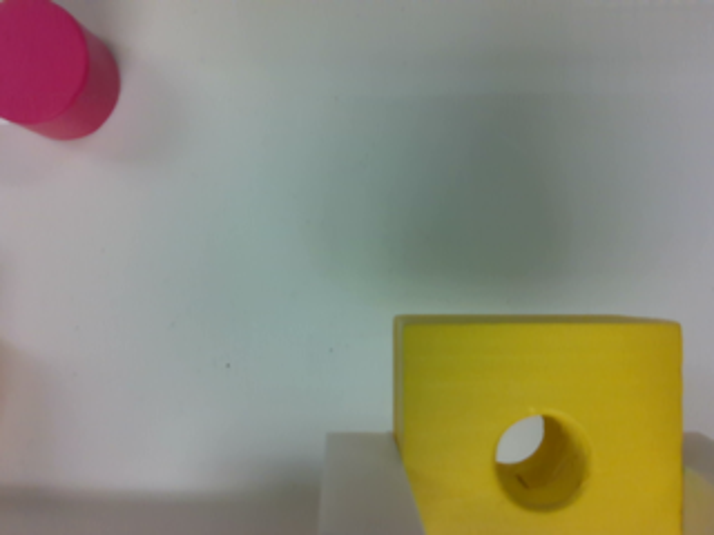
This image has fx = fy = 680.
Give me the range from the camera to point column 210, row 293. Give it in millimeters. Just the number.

205

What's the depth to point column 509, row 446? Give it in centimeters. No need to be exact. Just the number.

20

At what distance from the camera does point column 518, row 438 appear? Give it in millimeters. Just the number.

202

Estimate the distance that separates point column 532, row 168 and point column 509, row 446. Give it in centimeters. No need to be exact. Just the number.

8

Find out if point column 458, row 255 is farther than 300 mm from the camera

no

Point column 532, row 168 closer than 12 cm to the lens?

no

